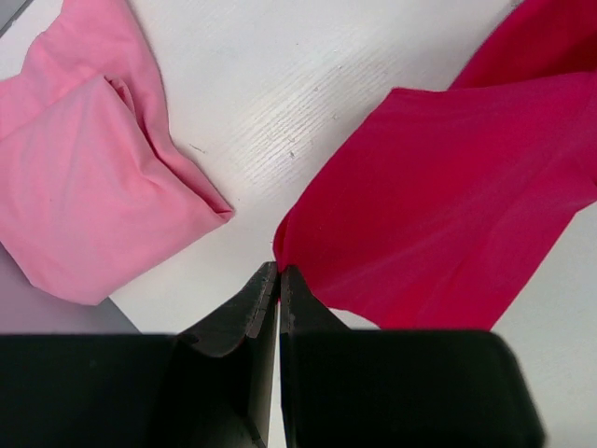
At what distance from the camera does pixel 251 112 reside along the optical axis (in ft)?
1.098

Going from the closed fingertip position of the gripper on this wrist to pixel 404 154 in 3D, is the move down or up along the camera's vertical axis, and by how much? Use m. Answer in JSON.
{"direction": "up", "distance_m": 0.068}

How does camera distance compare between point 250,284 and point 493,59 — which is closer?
point 250,284

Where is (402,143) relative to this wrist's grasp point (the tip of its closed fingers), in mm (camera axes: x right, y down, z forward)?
(78, -75, 95)

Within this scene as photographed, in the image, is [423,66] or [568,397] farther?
[568,397]

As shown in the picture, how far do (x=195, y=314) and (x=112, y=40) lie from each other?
278mm

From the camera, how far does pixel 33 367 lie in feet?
0.106

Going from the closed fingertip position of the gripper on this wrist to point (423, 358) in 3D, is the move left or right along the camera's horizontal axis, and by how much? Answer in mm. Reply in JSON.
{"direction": "right", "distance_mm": 17}

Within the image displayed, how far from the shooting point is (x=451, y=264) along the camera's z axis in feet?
1.043

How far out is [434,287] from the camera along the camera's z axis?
33.0 cm

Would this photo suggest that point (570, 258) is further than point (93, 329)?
No

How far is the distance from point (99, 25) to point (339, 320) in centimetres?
34.1

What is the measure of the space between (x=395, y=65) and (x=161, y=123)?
0.708 feet

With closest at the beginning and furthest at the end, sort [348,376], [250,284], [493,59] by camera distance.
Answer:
[348,376], [250,284], [493,59]

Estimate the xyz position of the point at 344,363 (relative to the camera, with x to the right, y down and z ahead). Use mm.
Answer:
(4, 12, 32)

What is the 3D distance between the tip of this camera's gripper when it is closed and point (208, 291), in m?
0.266

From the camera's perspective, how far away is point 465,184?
260 millimetres

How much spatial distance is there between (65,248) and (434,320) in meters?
0.366

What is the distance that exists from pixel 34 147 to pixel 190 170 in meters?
0.148

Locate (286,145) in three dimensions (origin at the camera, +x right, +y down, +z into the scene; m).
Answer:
(-0.007, -0.079, 0.339)

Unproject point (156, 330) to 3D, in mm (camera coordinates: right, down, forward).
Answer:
(-160, 117, 419)

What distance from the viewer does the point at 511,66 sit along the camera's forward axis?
284 mm

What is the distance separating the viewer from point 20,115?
34.1 centimetres

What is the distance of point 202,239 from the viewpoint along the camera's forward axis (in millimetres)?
378

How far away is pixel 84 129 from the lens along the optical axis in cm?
31.0

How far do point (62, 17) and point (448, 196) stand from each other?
34.7cm

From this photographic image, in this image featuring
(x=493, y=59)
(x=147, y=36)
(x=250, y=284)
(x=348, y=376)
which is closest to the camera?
(x=348, y=376)
